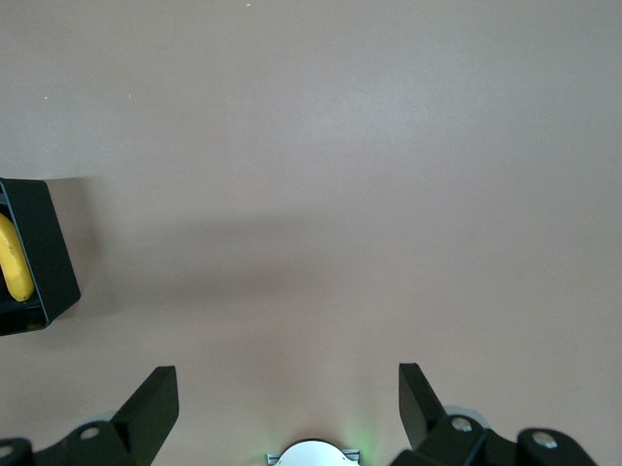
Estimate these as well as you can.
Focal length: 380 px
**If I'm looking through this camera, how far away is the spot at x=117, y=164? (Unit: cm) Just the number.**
64

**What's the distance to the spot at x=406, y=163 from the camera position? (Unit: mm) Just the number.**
631

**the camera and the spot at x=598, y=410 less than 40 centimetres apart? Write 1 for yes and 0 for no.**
0

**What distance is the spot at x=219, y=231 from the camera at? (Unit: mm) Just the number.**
660

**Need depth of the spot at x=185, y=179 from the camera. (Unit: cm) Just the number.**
64

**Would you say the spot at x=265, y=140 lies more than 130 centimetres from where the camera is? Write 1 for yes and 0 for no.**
0

